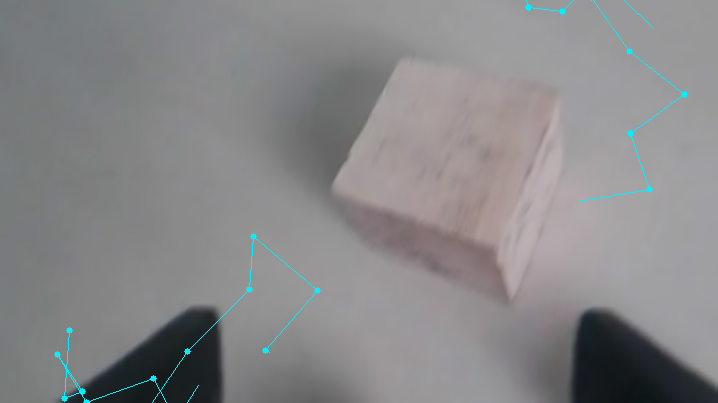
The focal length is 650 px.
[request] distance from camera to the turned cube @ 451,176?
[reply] 261 mm
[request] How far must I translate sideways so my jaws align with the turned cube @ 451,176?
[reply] 24 mm to the right
